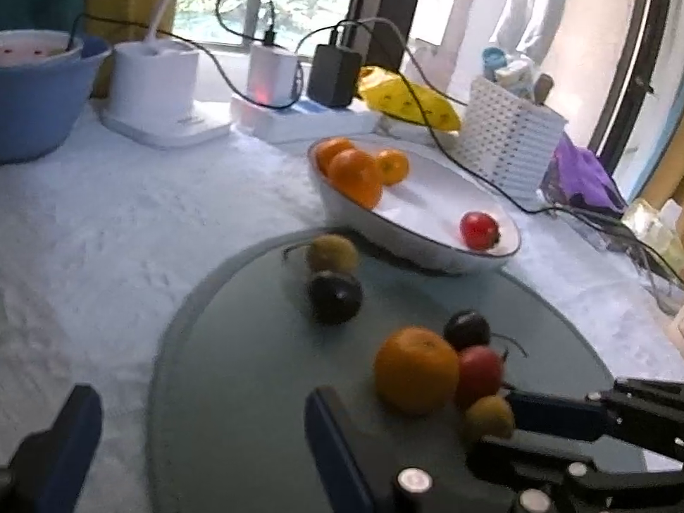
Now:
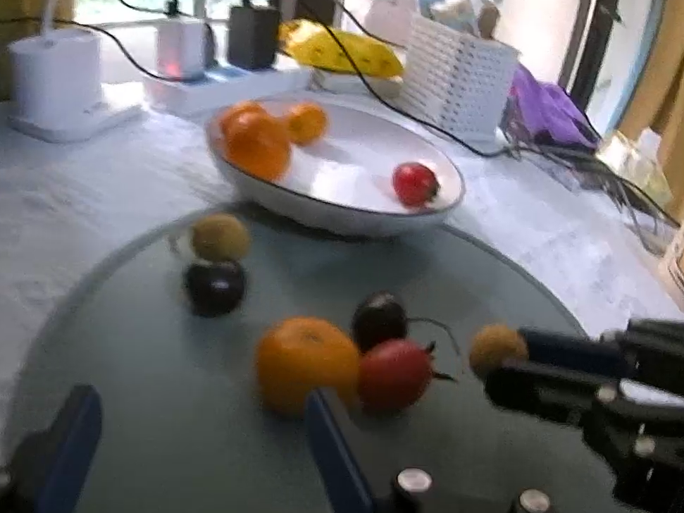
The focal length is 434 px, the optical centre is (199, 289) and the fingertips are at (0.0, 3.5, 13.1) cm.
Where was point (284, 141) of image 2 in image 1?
[378, 179]
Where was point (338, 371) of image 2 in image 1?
[447, 375]
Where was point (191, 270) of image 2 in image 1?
[315, 280]
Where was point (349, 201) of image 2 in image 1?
[436, 238]
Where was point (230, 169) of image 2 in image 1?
[337, 196]
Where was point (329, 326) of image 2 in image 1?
[437, 336]
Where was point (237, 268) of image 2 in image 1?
[354, 283]
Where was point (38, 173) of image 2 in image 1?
[141, 172]
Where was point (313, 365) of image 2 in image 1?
[429, 368]
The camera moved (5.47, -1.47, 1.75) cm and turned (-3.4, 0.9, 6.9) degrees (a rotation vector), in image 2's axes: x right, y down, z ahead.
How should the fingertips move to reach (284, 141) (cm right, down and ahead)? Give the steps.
Same point in image 1: (378, 179)
Lens distortion: too large to triangulate
Depth ≈ 24.7 cm
Right of the camera ≈ 5.1 cm
Down from the camera ≈ -8.9 cm
From the fingertips = (right, down, depth) − fingertips = (5.1, -8.9, 24.7) − (0.0, 3.5, 13.1) = (5.1, -12.4, 11.6) cm
If I closed now, would that point be between the fingertips? no
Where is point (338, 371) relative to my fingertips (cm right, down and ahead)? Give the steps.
Same point in image 1: (447, 375)
Lens distortion: too large to triangulate
Depth ≈ 14.1 cm
Right of the camera ≈ 4.7 cm
Down from the camera ≈ 2.8 cm
From the fingertips = (right, down, depth) − fingertips = (4.7, 2.8, 14.1) − (0.0, 3.5, 13.1) = (4.7, -0.7, 1.0) cm
If I closed now, would that point be between the fingertips? maybe
